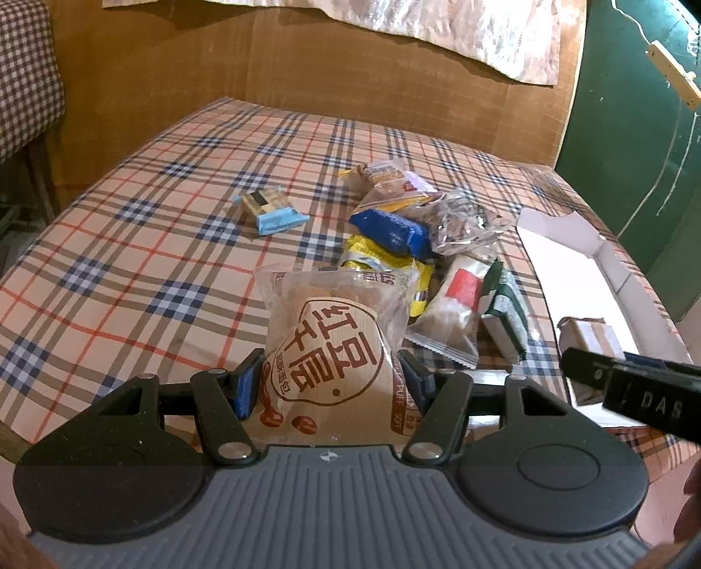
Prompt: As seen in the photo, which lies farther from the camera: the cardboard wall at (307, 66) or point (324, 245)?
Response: The cardboard wall at (307, 66).

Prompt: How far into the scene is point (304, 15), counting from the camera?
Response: 59.3 centimetres.

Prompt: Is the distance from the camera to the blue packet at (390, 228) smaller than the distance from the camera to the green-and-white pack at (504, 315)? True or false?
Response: False.

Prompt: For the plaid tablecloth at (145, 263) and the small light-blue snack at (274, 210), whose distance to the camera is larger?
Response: The small light-blue snack.

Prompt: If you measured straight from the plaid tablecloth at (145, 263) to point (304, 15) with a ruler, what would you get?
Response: 72.3 centimetres.

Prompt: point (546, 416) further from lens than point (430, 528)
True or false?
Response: True.

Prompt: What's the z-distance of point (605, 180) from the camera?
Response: 67.4 centimetres.

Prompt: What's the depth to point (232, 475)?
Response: 4.9 centimetres.

